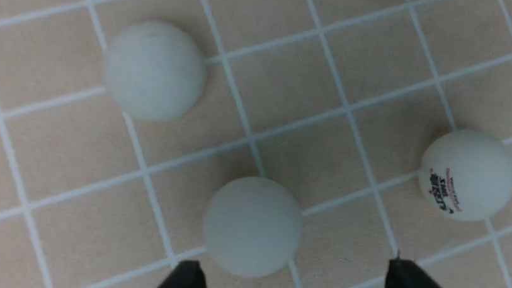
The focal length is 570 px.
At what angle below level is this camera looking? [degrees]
77
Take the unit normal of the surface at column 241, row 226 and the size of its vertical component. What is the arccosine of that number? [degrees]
14
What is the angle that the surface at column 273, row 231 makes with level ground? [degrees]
13
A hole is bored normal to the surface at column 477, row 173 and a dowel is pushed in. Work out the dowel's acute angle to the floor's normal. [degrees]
4
